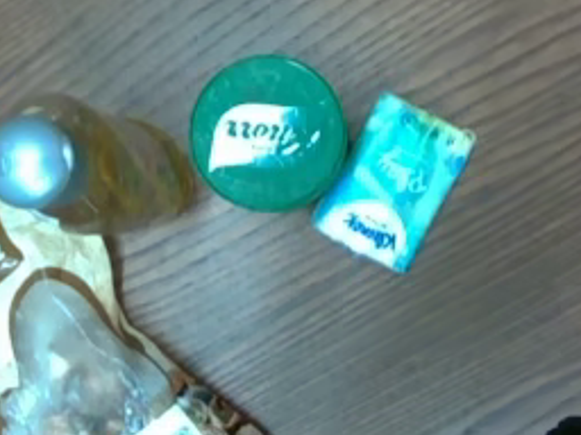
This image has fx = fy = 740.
Would it be a mistake to describe the teal wipes packet @ column 375, row 211 as being to the left of the green-lidded jar in this photo? Yes.
With x set to the green-lidded jar's center column, would img[:, :x] contain the teal wipes packet @ column 375, row 211's center? No.
